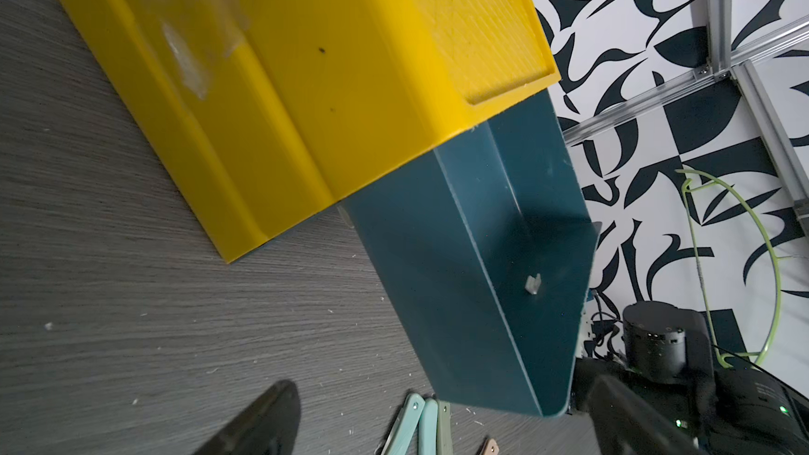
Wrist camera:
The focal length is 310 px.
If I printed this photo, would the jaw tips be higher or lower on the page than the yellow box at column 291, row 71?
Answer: lower
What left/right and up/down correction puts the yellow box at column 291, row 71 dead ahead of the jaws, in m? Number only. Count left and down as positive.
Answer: 0.059, -0.082
